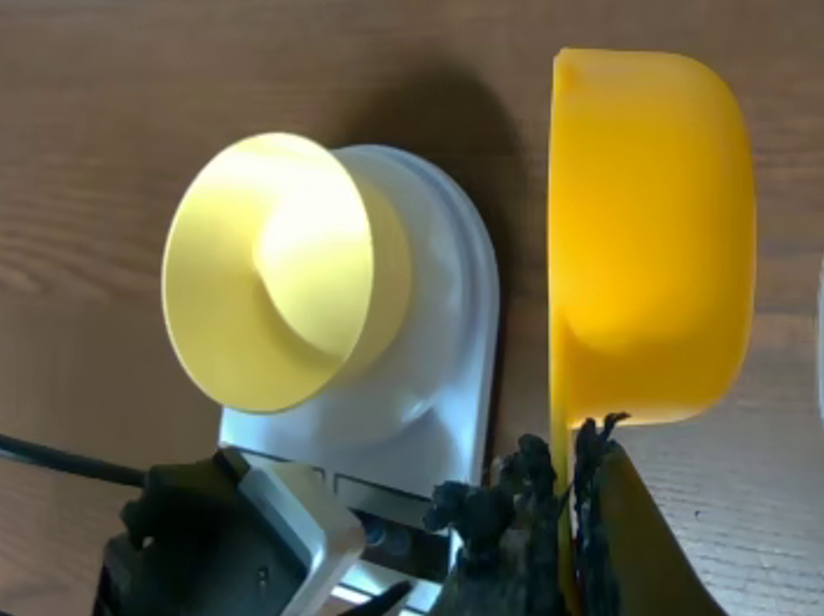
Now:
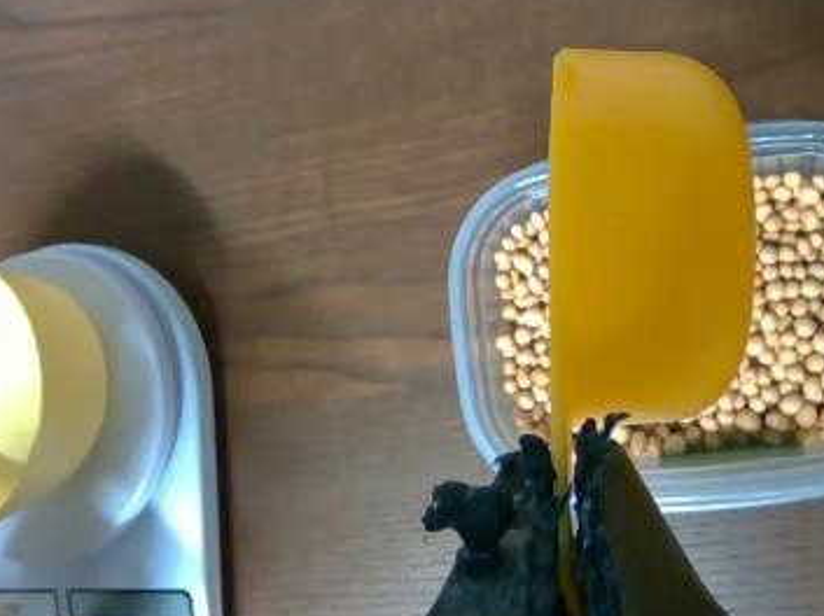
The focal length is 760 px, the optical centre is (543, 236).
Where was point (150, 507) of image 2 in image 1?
[431, 415]
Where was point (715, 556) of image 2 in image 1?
out of view
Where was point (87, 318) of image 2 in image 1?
[402, 223]
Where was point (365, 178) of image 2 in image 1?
hidden
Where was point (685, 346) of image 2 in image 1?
moved
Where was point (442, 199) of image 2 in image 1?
[776, 165]
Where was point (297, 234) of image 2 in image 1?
hidden
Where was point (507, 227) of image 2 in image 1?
out of view
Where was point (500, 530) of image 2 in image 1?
on the gripper
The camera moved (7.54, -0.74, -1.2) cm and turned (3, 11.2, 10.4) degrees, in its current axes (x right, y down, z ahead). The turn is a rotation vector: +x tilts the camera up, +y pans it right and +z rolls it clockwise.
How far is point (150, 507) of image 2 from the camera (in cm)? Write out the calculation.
In image 1: (431, 415)
Lens distortion: small
With the camera's turn undone = (431, 415) rotated by (-3, -11.2, -10.4) degrees = (311, 499)
Shift in x = 311 - 150 = 161 px
Pixels from centre = 311 - 543 = -232 px
Depth = (focal length × move right - pixels from centre × move ahead) / shift = (760 × 7.54 - (-232) × (-1.2)) / 161 = (5730.4 - 278.4) / 161 = 5452 / 161 = 33.9 cm
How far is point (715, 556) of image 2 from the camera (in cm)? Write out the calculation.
In image 1: out of view, so can't triangulate
Estimated depth ≈ 30.2 cm
